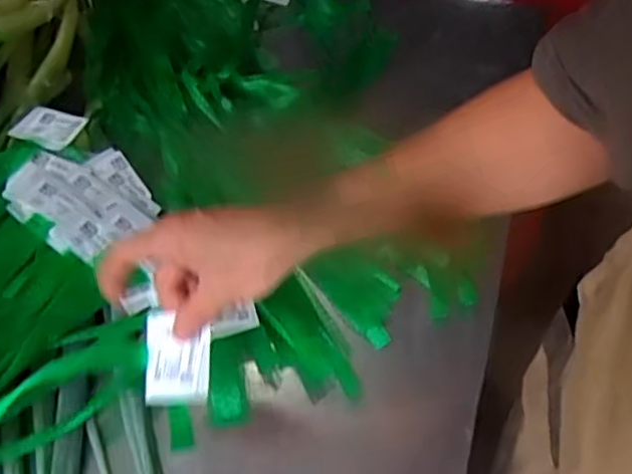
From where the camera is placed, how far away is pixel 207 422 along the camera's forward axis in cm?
48.0

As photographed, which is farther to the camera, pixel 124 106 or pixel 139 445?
pixel 124 106

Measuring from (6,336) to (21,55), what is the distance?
32.2 cm

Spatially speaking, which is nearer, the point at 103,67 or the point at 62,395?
the point at 62,395

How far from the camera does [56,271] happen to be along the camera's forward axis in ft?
1.674

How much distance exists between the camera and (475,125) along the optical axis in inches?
14.71

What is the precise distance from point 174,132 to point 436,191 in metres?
0.346

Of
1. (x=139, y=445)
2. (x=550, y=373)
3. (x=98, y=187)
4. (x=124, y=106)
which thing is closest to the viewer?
(x=550, y=373)

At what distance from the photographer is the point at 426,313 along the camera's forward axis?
545 mm

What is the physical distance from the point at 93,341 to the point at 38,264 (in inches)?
3.00

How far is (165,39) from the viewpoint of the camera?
0.780 m

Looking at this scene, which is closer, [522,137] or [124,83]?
[522,137]

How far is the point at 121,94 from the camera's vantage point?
695mm

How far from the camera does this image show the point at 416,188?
381 mm

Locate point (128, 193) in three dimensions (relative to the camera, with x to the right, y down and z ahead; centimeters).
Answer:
(-17.0, -4.0, 58.7)

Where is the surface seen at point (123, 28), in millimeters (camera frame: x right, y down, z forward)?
(-224, -242, 755)

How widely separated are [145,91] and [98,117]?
61mm

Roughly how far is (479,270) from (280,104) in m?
0.260

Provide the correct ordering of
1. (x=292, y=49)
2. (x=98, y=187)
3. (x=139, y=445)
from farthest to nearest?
(x=292, y=49), (x=98, y=187), (x=139, y=445)

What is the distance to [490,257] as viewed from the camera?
57.3 centimetres

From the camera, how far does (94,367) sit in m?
0.413

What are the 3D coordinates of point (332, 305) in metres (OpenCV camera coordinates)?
(0.013, 0.057, 0.538)

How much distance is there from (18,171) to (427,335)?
365mm
